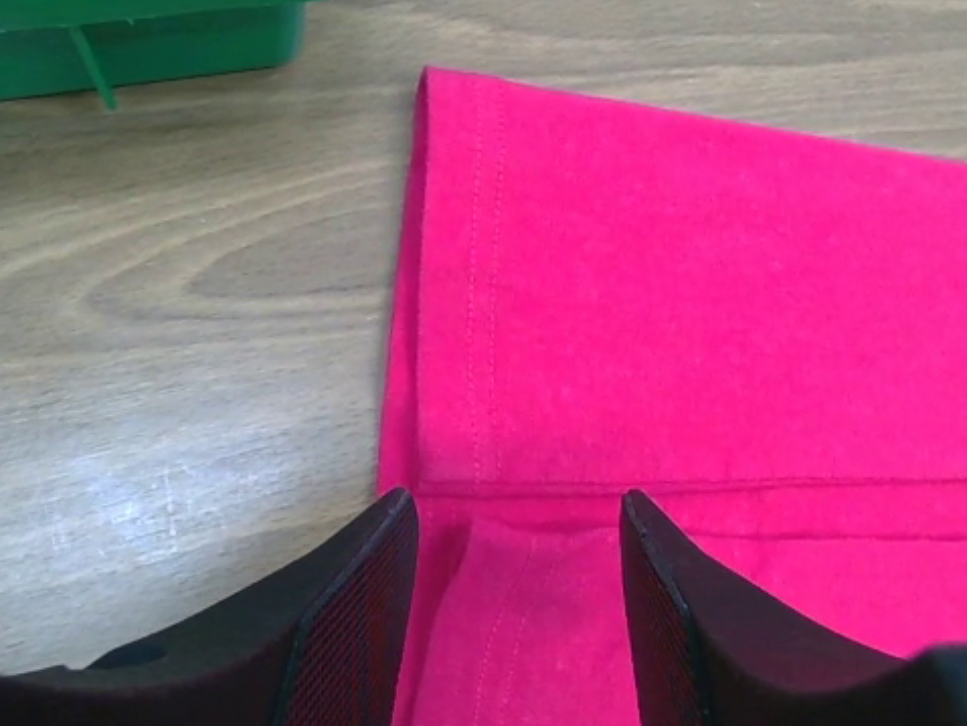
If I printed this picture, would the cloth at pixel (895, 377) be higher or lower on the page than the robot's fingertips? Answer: higher
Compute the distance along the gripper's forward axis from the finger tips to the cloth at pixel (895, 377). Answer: roughly 8.8 centimeters
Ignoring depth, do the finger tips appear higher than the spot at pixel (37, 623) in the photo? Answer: yes
